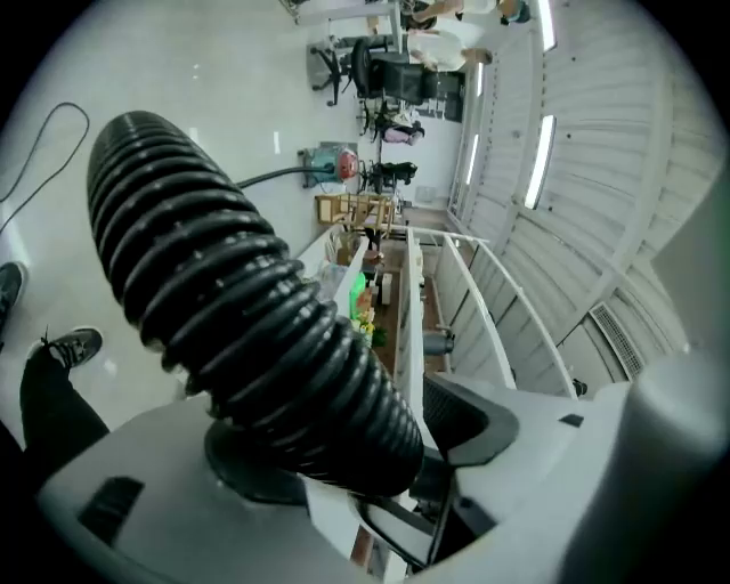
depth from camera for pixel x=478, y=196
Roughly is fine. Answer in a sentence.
From the lens, pixel x=478, y=196 is about 3.8 m away.
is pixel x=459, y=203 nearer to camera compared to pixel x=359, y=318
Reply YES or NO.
NO
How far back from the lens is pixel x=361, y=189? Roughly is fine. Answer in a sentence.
The range from the camera to pixel x=361, y=189 is 3.3 m.
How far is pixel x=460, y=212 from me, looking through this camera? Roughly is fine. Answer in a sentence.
From the look of it, pixel x=460, y=212 is 4.8 m from the camera.
